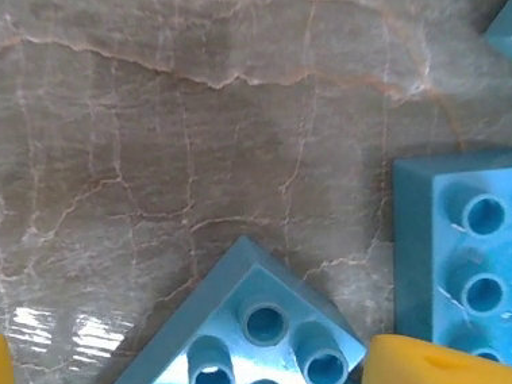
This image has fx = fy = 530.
Input: depth from camera for the small blue brick located at <491, 283>
Output: Roughly 0.106 m.
Input: Before grasping the small blue brick located at <491, 283>, what lateral and vertical alignment move is needed?
Output: Approximately 0.061 m right and 0.004 m up.
